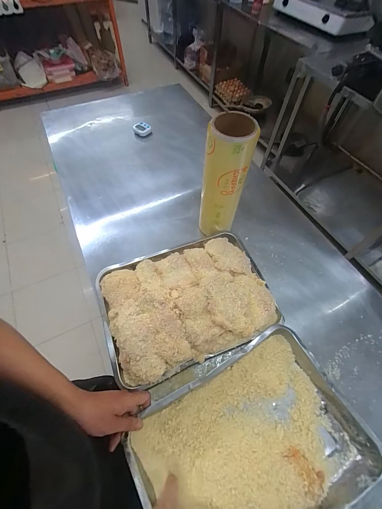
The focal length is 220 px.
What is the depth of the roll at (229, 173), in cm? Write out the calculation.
Edge pixels: (239, 111), (202, 233)
Real span ≈ 30.3 cm
Span in pixels = √((239 − 202)² + (233 − 111)²) = 127 px
Distance from the camera = focal length × real span ÷ span in pixels = 220 × 30.3 ÷ 127 = 52.5 cm
